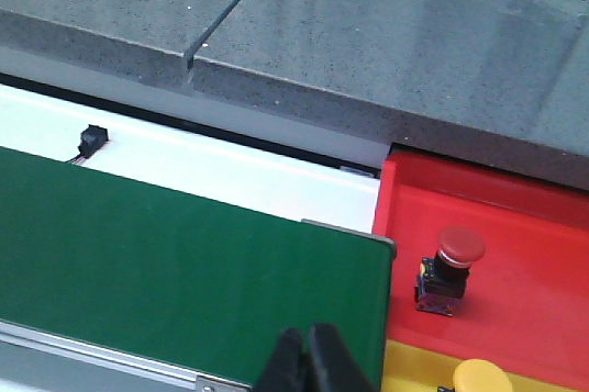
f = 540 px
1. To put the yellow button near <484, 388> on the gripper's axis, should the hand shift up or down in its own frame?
Down
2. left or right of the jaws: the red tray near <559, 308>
Right
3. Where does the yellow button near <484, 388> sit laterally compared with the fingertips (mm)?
Right: 107 mm
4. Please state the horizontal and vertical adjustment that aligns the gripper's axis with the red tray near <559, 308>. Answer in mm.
Right: 229 mm and down: 178 mm
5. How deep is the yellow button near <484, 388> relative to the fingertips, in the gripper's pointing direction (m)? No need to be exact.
0.18 m
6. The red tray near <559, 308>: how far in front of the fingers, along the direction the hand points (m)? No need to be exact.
0.34 m
